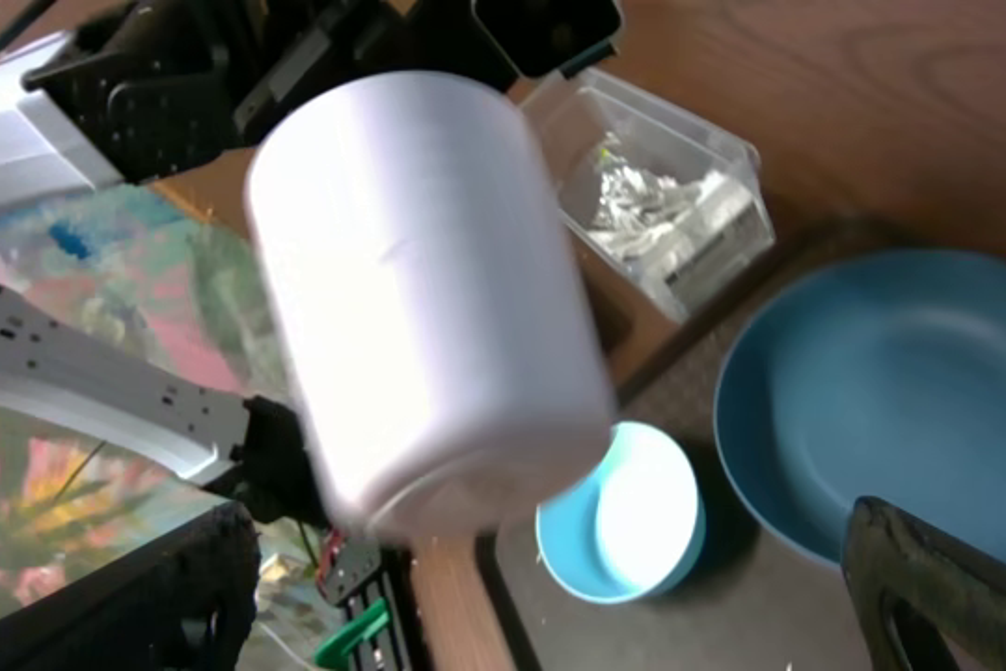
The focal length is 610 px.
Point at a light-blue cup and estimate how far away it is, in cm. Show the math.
Position in the image: (619, 530)
Opposite edges: (566, 590), (687, 461)
Size in the image = √((687 − 566)² + (590 − 461)²) = 177 px
Actual size ≈ 11.6 cm
Distance from the camera = focal length × actual size ÷ size in the image = 610 × 11.6 ÷ 177 = 40.0 cm
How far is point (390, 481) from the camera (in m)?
0.12
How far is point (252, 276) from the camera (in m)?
1.02
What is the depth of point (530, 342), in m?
0.13
